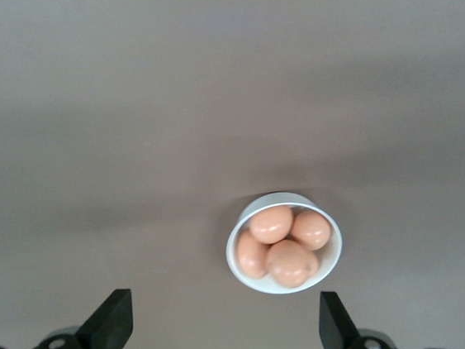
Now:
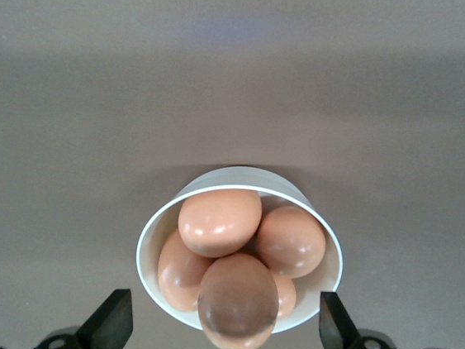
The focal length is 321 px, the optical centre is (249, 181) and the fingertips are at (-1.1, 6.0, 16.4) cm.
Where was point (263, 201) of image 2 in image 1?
[292, 210]
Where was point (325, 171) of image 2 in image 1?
[324, 188]
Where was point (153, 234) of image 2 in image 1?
[233, 239]
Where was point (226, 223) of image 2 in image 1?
[276, 224]
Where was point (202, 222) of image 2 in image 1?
[264, 225]
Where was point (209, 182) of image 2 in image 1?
[262, 204]
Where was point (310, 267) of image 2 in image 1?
[323, 242]
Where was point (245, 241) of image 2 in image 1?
[286, 233]
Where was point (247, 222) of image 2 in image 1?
[286, 223]
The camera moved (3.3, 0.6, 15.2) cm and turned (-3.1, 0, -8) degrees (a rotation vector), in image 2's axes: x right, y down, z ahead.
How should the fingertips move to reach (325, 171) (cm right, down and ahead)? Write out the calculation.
Match in image 1: (324, 188)
Lens distortion: small
Without the rotation = (324, 188) rotated by (3.1, 0, 8) degrees = (323, 181)
Shift in y = 181 - 171 = 10 px
Pixels from centre = 181 - 181 = 0 px
Depth = (focal length * move down - pixels from centre * move ahead) / shift = (321 * 0.6 - 0 * 15.2) / 10 = (192.6 - 0) / 10 = 192.6 / 10 = 19.3 cm
Right of the camera = (x - centre x) * depth / focal length = (325 - 249) * 19.3 / 321 = 4.6 cm
Down from the camera = (y - centre y) * depth / focal length = (171 - 181) * 19.3 / 321 = -0.6 cm
From the fingertips = (right, down, depth) - fingertips = (4.6, -0.6, 19.3) - (-1.1, 6.0, 16.4) = (5.7, -6.6, 2.9) cm
Between the fingers? no
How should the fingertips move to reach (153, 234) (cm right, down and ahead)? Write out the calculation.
Match in image 1: (233, 239)
Lens distortion: small
Without the rotation = (233, 239) rotated by (3.1, 0, 8) degrees = (226, 219)
Shift in x = 226 - 153 = 73 px
Pixels from centre = 226 - 249 = -23 px
Depth = (focal length * move right - pixels from centre * move ahead) / shift = (321 * 3.3 - (-23) * 15.2) / 73 = (1059.3 - (-349.6)) / 73 = 1408.9 / 73 = 19.3 cm
Right of the camera = (x - centre x) * depth / focal length = (153 - 249) * 19.3 / 321 = -5.8 cm
Down from the camera = (y - centre y) * depth / focal length = (234 - 181) * 19.3 / 321 = 3.2 cm
From the fingertips = (right, down, depth) - fingertips = (-5.8, 3.2, 19.3) - (-1.1, 6.0, 16.4) = (-4.7, -2.8, 2.9) cm
Between the fingers? no
